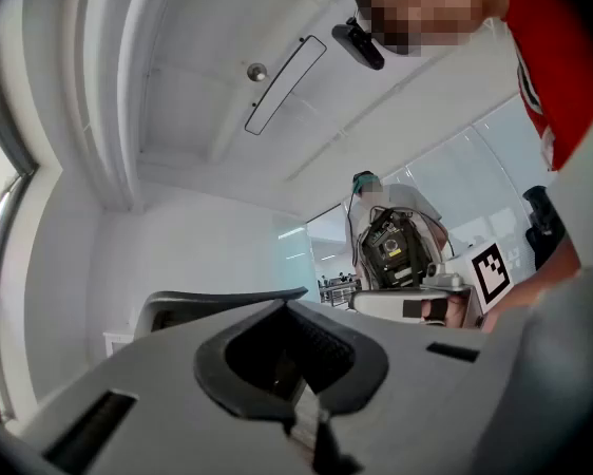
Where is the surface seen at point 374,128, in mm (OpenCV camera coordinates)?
(1297, -1754, 2142)

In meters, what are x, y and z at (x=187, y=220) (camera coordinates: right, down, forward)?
(-1.511, -0.226, 1.916)

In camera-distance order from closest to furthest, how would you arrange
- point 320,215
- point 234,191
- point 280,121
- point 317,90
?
point 317,90 → point 280,121 → point 234,191 → point 320,215

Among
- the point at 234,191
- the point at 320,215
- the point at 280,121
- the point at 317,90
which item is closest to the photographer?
the point at 317,90

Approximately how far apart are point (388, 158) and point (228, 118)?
259.1cm

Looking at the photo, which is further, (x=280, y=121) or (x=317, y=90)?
(x=280, y=121)

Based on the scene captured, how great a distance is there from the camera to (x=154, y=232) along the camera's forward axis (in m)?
1.595

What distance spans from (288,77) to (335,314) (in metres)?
2.196

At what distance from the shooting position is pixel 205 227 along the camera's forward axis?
205.3 cm

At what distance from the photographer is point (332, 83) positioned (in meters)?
1.671

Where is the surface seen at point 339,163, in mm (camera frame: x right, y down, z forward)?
(761, -1289, 2574)

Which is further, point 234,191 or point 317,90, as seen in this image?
point 234,191

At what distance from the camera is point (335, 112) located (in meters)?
2.084

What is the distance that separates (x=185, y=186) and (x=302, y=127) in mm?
2071

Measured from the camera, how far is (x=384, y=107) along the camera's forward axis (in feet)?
6.300

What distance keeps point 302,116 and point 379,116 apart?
1.260 meters

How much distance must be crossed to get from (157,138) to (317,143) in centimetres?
267.6

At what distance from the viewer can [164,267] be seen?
1576 millimetres

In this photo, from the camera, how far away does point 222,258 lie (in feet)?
6.861

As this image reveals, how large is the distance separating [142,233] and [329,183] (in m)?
2.970

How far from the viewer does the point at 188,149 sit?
2.084 m

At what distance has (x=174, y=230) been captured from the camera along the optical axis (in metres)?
1.776

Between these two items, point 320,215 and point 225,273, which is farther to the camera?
point 320,215
